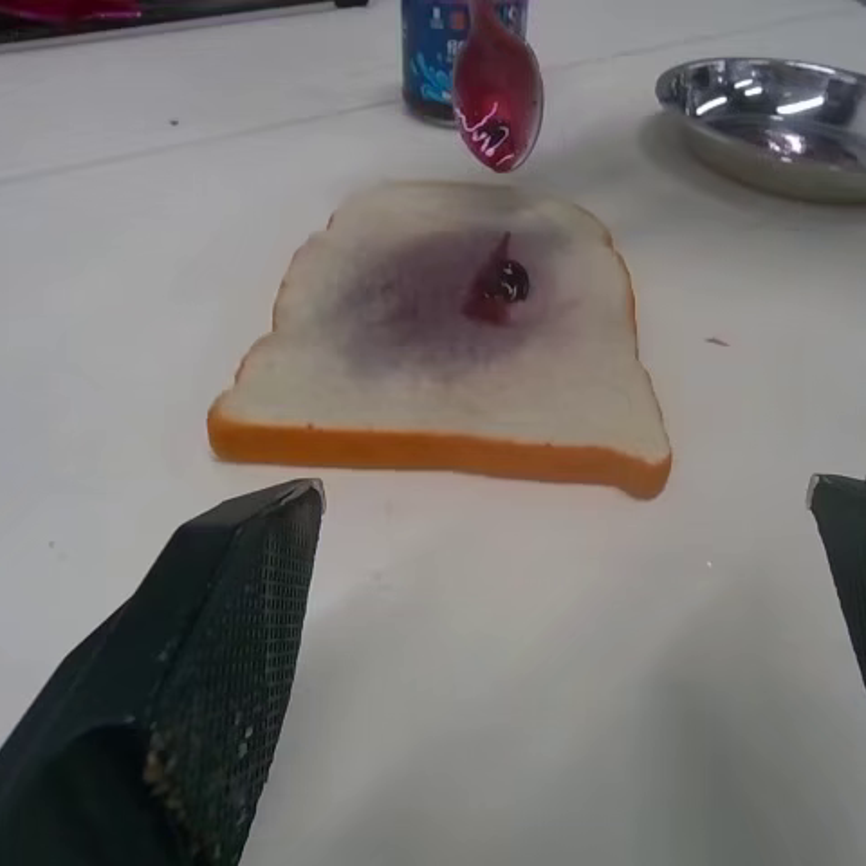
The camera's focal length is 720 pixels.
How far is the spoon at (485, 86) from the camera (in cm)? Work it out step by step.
True span ~ 2.5 cm
Endpoints: (453, 86), (542, 86)
Apparent span = 542 - 453 = 89 px
Depth = focal length * true span / apparent span = 720 * 2.5 / 89 = 20.2 cm
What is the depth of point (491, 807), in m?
0.115
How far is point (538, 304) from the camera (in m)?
0.205
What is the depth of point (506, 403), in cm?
17.3
